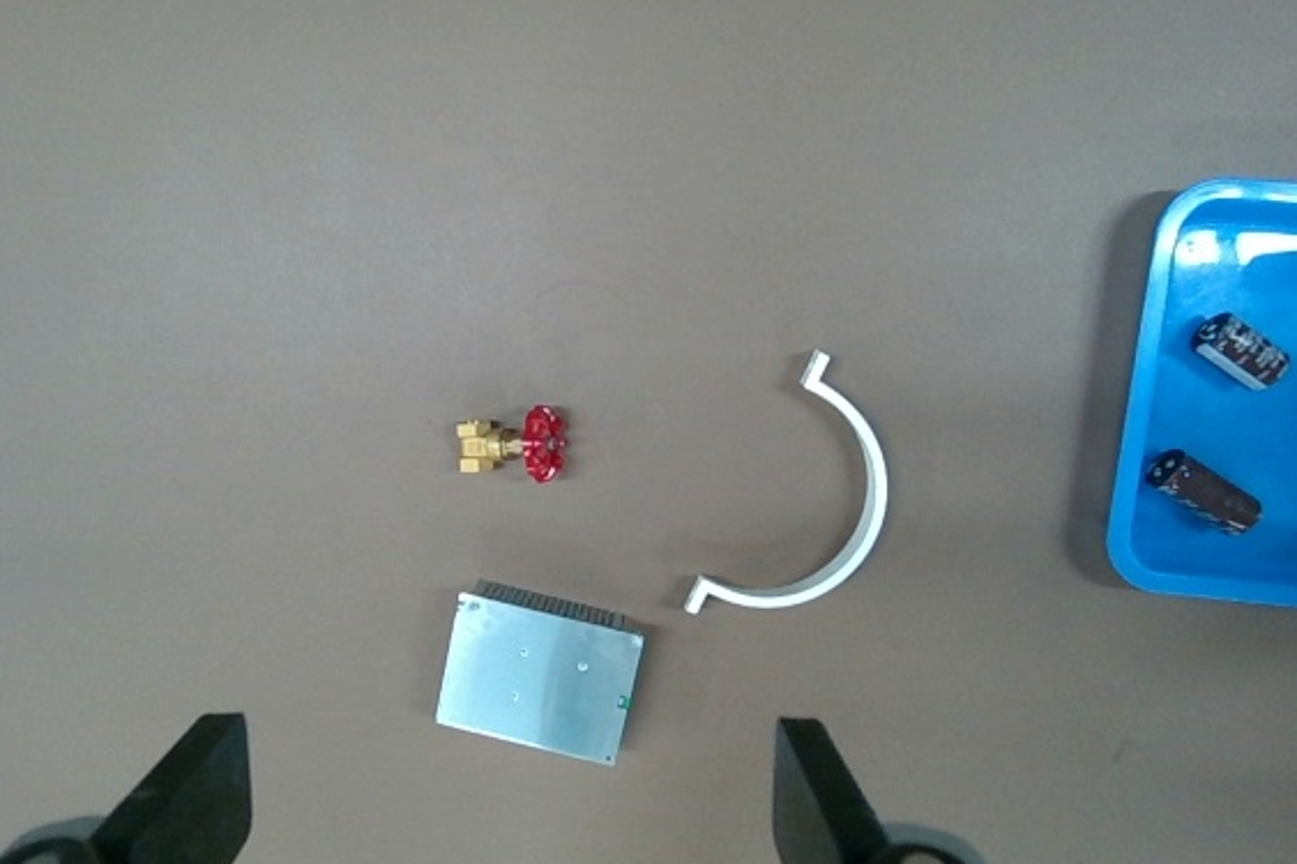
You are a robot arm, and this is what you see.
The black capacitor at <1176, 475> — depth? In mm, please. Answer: 568 millimetres
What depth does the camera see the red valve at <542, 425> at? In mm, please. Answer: 594 millimetres
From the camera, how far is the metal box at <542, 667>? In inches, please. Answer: 24.2 inches
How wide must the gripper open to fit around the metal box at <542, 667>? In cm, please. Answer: 12.9 centimetres
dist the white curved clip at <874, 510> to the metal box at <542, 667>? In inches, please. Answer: 9.8 inches
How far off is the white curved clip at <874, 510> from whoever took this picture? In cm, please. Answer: 59.4 centimetres
